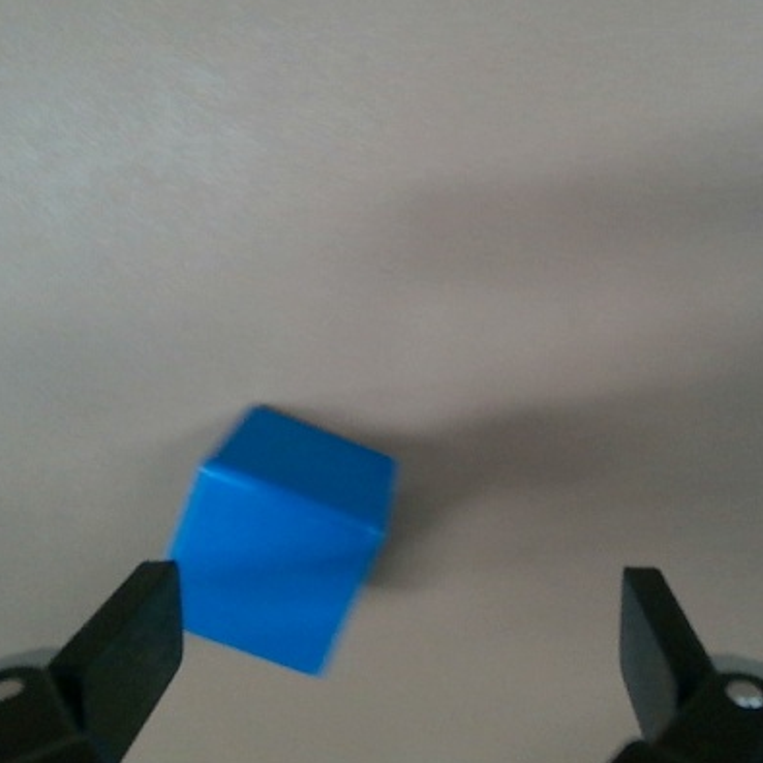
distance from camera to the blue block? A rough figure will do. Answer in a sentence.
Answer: Its depth is about 19cm.
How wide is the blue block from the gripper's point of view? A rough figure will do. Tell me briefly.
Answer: Just about 5cm.
